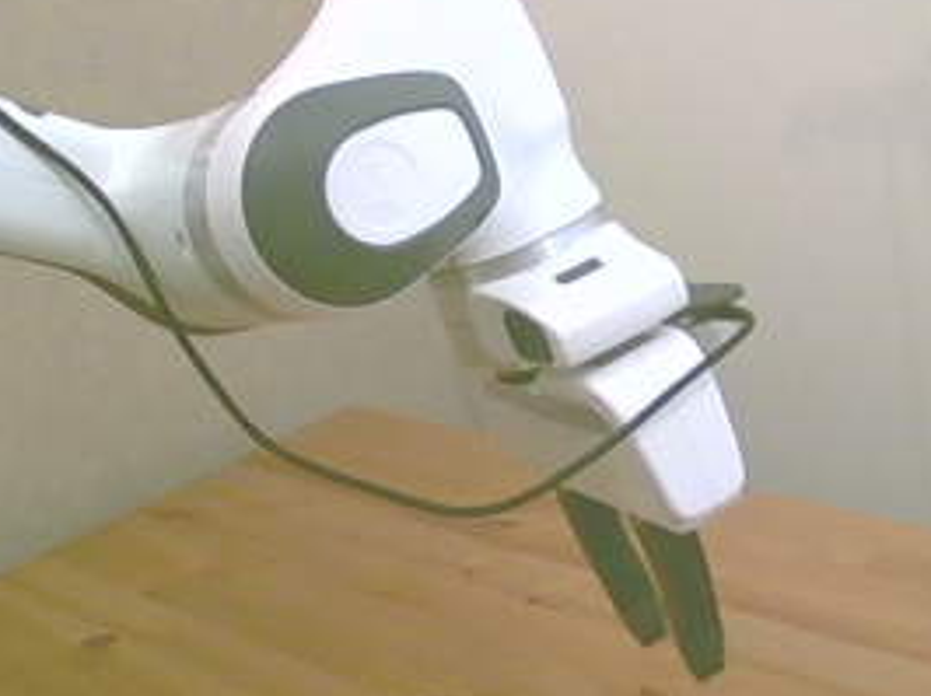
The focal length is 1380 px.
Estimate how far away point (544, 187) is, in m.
0.586
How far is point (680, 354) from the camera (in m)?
0.556
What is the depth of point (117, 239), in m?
0.585
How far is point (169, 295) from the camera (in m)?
0.588
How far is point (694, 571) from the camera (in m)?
0.627
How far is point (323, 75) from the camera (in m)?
0.534
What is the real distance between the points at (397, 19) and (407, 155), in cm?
6.5
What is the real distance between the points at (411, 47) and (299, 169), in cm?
8.0
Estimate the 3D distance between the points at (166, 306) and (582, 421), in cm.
18.7
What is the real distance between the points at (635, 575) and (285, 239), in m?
0.272
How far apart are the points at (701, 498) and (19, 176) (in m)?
0.302
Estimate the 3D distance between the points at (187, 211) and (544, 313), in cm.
14.7
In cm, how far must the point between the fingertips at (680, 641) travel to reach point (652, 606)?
2.4
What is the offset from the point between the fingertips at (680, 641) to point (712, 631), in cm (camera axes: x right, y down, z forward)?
1.2, -1.2, -2.6
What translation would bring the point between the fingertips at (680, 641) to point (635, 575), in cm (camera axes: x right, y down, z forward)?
-2.1, -2.9, 1.1
